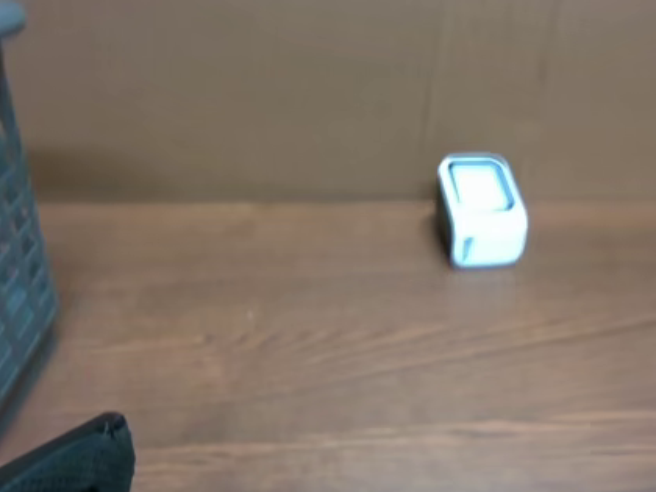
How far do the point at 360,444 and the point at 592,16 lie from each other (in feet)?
1.841

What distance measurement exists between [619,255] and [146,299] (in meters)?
0.573

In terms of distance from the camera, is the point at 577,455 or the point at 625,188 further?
the point at 625,188

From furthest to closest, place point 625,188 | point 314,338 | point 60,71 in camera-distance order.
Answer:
point 625,188, point 60,71, point 314,338

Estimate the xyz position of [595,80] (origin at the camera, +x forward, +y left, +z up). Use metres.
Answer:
(0.631, -0.351, 0.218)

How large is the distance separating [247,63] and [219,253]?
230mm

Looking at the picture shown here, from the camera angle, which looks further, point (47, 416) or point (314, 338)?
point (314, 338)

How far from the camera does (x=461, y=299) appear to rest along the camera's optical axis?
1.816 feet

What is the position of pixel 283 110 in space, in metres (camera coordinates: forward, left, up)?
(0.661, 0.054, 0.172)

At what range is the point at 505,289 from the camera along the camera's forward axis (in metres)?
0.565

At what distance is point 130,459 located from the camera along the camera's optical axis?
0.323 ft

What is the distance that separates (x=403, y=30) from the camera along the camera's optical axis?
602 mm

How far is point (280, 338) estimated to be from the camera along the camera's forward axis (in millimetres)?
508

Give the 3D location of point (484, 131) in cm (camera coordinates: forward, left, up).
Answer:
(67.3, -21.4, 15.5)

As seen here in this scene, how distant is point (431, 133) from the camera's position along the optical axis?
2.215ft

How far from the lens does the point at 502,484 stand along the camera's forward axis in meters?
0.376

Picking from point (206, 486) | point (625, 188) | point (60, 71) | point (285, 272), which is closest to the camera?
point (206, 486)

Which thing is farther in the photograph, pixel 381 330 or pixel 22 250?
pixel 381 330

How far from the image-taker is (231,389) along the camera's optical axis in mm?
457

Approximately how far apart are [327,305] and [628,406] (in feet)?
1.018

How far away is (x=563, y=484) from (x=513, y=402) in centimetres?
8.2

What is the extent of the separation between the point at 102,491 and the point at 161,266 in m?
0.533

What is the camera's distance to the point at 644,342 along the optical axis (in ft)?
1.620
